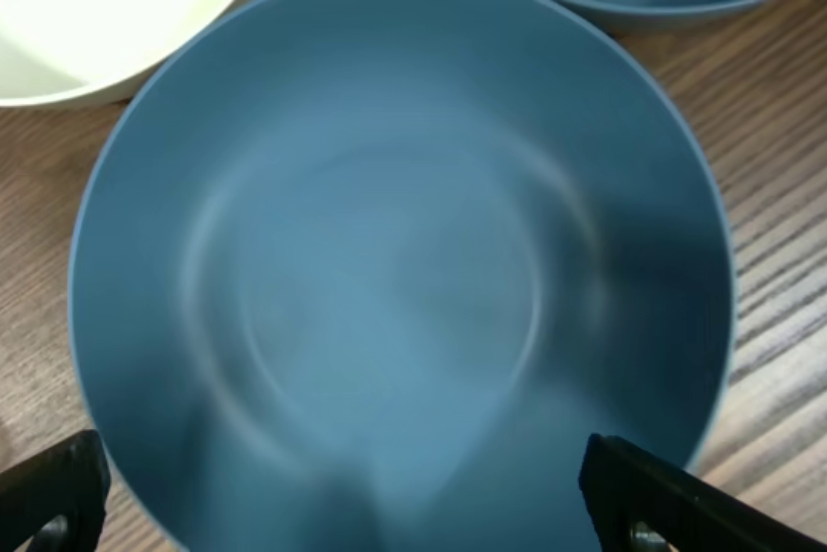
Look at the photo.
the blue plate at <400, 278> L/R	Right.
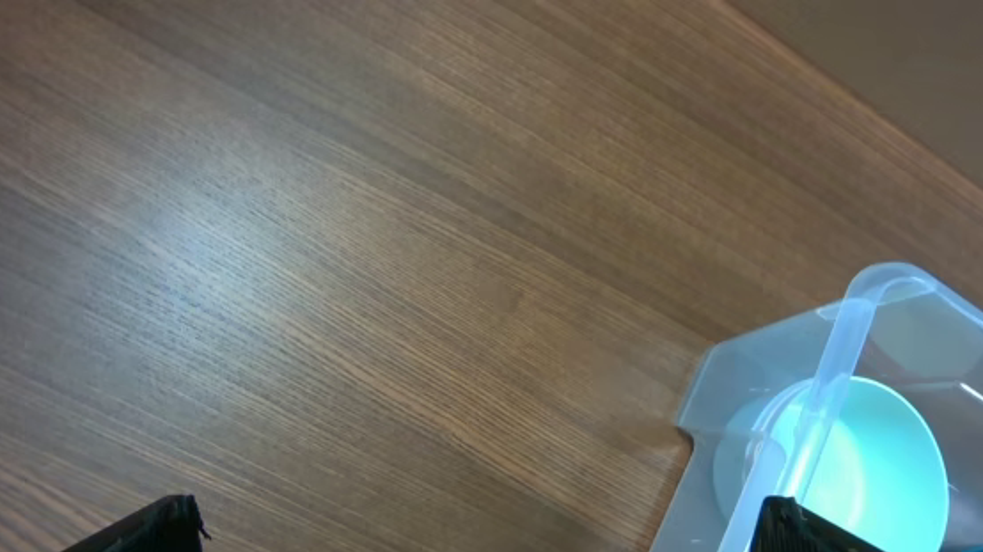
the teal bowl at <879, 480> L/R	Right.
